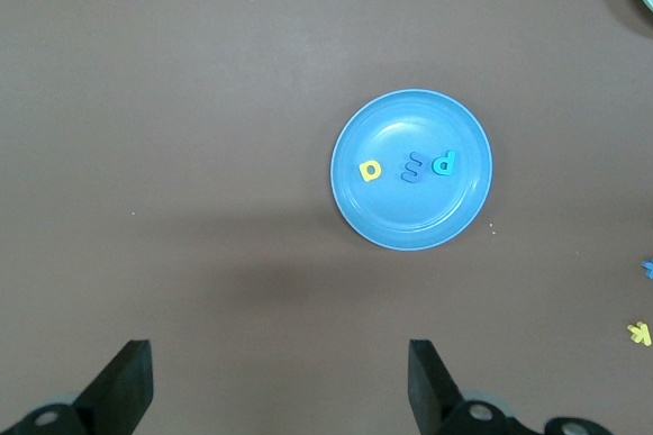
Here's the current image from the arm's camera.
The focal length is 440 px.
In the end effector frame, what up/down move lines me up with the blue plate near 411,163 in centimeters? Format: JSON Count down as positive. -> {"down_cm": -5.5}
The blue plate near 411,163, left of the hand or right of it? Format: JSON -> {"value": "right"}
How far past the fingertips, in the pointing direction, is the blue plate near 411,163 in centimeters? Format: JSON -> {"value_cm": 38.4}
